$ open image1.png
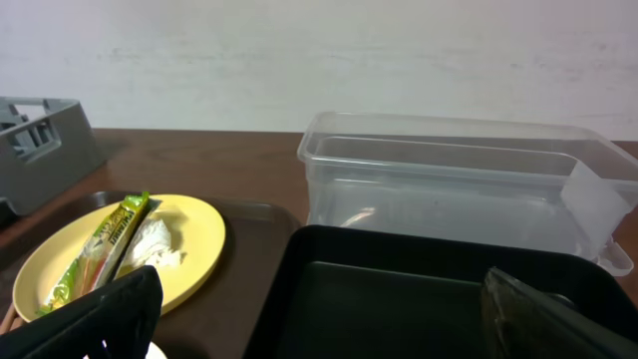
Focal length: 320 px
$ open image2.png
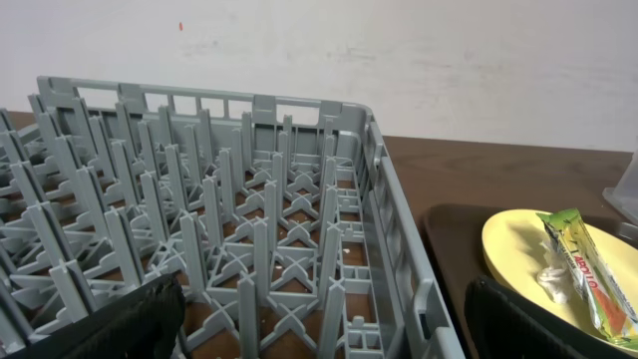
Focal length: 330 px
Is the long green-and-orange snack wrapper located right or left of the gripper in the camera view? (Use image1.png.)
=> left
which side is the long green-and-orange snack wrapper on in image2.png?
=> right
